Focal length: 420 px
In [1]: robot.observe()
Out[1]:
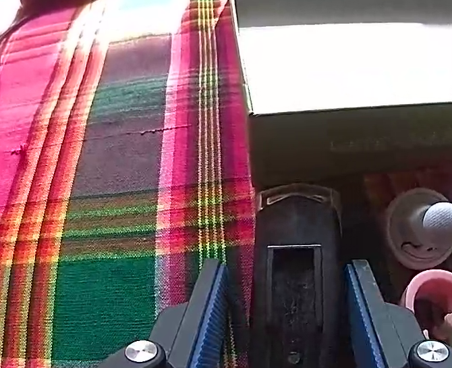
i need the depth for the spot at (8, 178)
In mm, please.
167 millimetres from the camera.
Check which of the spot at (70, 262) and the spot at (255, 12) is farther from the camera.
The spot at (255, 12) is deeper.
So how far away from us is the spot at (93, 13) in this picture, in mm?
The spot at (93, 13) sits about 241 millimetres away.
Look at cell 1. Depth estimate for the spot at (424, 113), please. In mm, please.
Roughly 123 millimetres.
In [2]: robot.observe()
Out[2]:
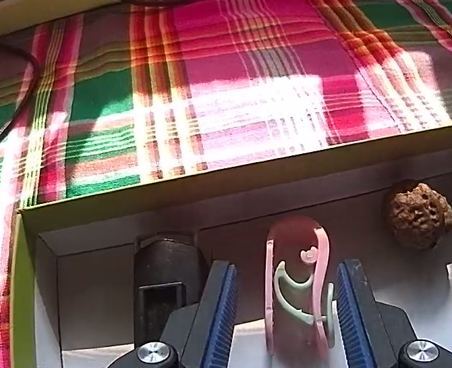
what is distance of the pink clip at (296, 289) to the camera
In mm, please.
135 millimetres, roughly.
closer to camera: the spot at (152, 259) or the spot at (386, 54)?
The spot at (152, 259) is closer to the camera.
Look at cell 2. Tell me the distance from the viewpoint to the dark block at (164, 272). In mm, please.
Depth: 133 millimetres.
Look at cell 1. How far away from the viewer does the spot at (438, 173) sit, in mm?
Roughly 146 millimetres.
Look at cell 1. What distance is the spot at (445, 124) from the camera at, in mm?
Somewhere near 128 millimetres.
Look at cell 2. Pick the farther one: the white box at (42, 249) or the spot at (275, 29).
The spot at (275, 29) is more distant.
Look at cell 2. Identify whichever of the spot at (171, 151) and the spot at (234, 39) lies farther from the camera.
My answer is the spot at (234, 39).
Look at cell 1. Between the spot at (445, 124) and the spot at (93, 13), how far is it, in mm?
The distance is about 216 millimetres.
